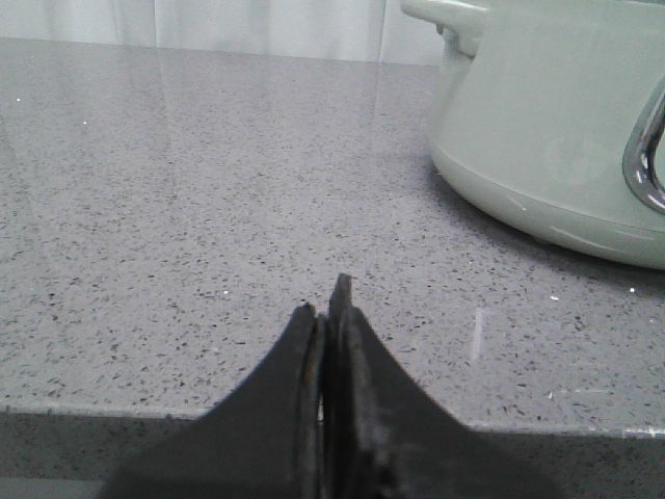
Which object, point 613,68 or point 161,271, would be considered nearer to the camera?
point 613,68

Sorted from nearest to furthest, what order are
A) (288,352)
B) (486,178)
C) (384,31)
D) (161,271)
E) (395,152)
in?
(288,352) → (161,271) → (486,178) → (395,152) → (384,31)

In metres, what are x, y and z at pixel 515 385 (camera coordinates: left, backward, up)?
(-0.070, -0.197, -0.061)

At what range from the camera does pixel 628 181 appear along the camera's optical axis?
0.23 m

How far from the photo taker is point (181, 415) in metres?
0.18

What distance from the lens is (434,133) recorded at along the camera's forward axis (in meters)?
0.33

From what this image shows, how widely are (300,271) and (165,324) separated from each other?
70 mm

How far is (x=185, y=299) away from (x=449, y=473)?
19.3 centimetres

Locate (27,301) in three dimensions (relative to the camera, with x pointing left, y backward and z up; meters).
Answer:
(0.134, -0.225, -0.033)

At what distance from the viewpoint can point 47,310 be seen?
0.725 ft

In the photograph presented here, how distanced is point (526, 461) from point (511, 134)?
158 mm

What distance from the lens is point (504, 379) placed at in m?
0.20

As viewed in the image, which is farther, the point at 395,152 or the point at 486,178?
the point at 395,152

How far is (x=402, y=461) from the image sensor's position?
2.30 inches

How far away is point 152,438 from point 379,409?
13.7 centimetres

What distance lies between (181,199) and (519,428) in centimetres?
23.2

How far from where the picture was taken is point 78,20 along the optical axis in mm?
715

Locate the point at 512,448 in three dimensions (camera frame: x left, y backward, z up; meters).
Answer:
(-0.063, -0.180, -0.078)

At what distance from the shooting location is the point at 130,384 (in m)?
0.19

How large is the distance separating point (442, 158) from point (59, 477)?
0.25m

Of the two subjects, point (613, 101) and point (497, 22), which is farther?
point (497, 22)

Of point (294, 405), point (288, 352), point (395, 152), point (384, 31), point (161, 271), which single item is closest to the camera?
point (294, 405)

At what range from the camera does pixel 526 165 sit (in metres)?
0.26
